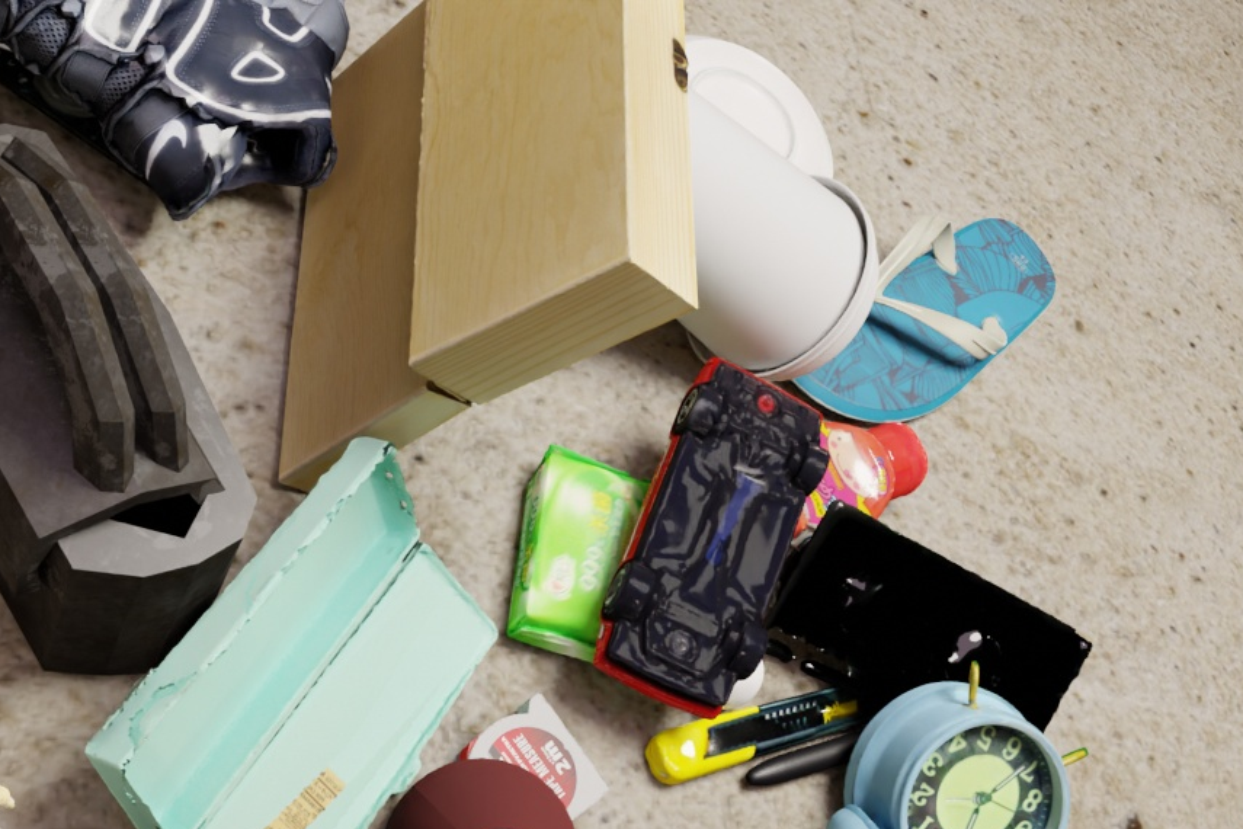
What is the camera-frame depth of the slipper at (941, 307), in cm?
91.2
